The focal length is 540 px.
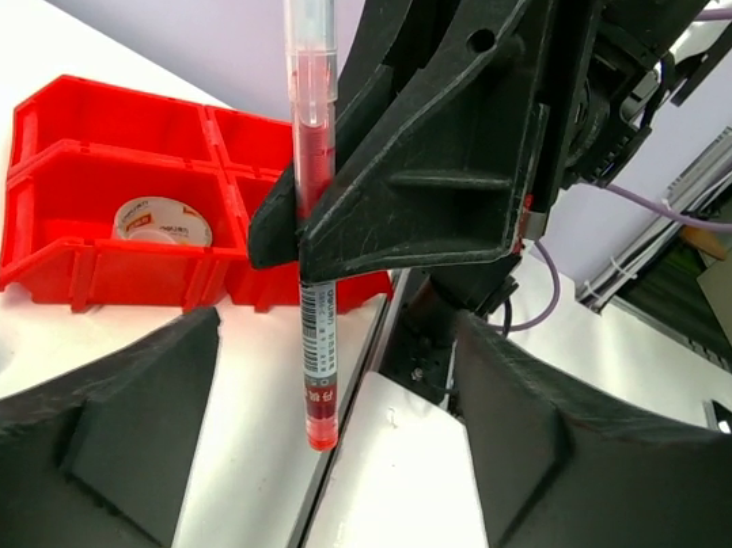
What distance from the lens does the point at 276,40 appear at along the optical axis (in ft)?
2.458

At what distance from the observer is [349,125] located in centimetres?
14.5

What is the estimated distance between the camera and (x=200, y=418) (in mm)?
137

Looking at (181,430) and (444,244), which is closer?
(181,430)

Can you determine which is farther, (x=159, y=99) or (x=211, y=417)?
(x=159, y=99)

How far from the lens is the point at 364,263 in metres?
0.135

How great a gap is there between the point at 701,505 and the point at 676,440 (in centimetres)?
1.4

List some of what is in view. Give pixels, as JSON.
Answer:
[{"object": "clear tape ring", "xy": [162, 220]}]

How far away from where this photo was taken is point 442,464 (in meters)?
0.476

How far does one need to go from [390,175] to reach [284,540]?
12.70 inches

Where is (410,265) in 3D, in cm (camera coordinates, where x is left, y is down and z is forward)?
(-1.2, -0.2, 14.9)

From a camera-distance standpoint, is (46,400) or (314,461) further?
(314,461)

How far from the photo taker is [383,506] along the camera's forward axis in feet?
1.375

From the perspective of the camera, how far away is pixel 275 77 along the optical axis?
30.75 inches

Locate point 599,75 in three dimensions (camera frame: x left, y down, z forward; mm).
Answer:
(-104, -89, 237)

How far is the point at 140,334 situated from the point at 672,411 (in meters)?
0.675

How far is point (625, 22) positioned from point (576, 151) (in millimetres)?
54

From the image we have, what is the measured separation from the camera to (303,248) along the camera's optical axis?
11.9cm
